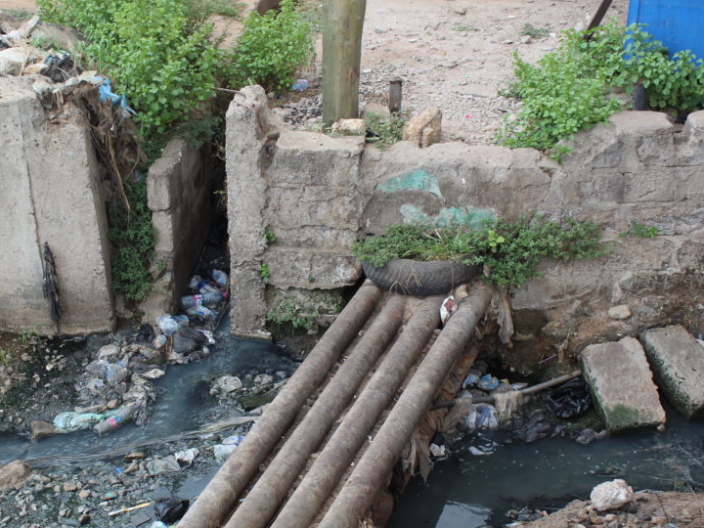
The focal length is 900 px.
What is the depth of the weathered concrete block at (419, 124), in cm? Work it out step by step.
Edge pixels: (424, 109), (424, 147)
Physical span ≈ 26.1 cm
Apparent span = 147 − 109 = 38 px
Depth = focal length × physical span ÷ apparent span = 900 × 26.1 ÷ 38 = 618.2 cm
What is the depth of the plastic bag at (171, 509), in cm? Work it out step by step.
Edge pixels: (154, 506), (189, 506)
Physical span ≈ 20.6 cm
Apparent span = 189 − 154 = 35 px
Depth = focal length × physical span ÷ apparent span = 900 × 20.6 ÷ 35 = 529.7 cm
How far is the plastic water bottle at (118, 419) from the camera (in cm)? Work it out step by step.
Edge pixels: (95, 432), (136, 405)
Physical span ≈ 33.3 cm
Apparent span = √((136 − 95)² + (432 − 405)²) = 49 px
Depth = focal length × physical span ÷ apparent span = 900 × 33.3 ÷ 49 = 611.6 cm
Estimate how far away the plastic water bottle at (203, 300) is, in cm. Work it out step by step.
Edge pixels: (180, 302), (225, 294)
Physical span ≈ 36.8 cm
Apparent span = √((225 − 180)² + (302 − 294)²) = 46 px
Depth = focal length × physical span ÷ apparent span = 900 × 36.8 ÷ 46 = 720.0 cm
